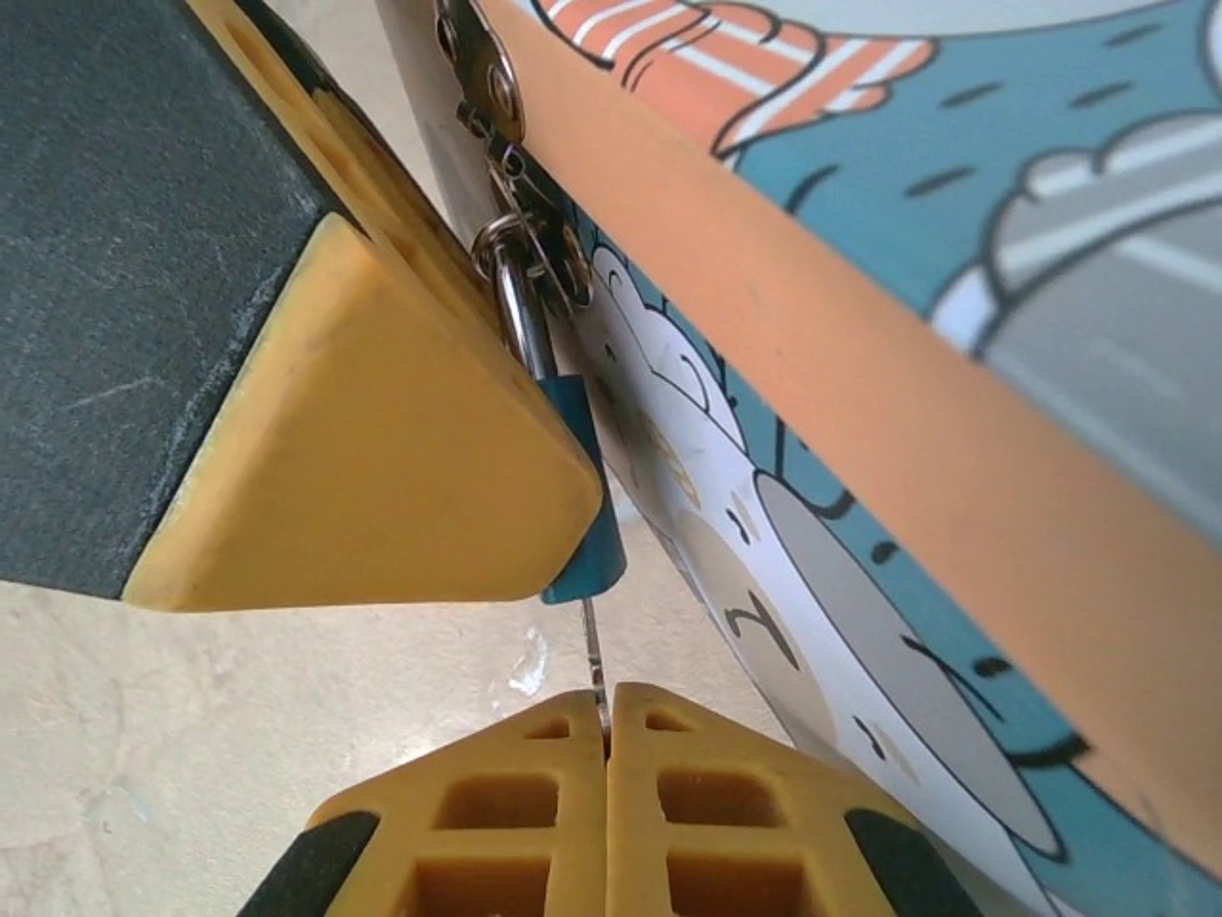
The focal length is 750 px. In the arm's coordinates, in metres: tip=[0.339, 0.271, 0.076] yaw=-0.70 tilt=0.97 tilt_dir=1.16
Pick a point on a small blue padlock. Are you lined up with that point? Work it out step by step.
Small blue padlock: pixel (587, 545)
Where the gripper would land if it went straight down: (741, 756)
Offset right in the image ≈ 0.005 m (as if seen from straight overhead; perspective puts the point's pixel left of the landing spot)
Offset up in the image ≈ 0.017 m
Image right, in the arm's axes = (cos(yaw), sin(yaw)) = (cos(-0.70), sin(-0.70)) = (0.765, -0.644)
Image up, in the arm's axes = (-sin(yaw), cos(yaw)) = (0.644, 0.765)
Move = offset right × image right + offset up × image up = 0.005 × (0.765, -0.644) + 0.017 × (0.644, 0.765) = (0.015, 0.010) m
New position = tip + move = (0.339, 0.271) + (0.015, 0.010) = (0.354, 0.281) m
Distance to move = √(0.015² + 0.010²) = 0.018 m
Lined up (within 0.02 m)? 0.018 < 0.02, so yes
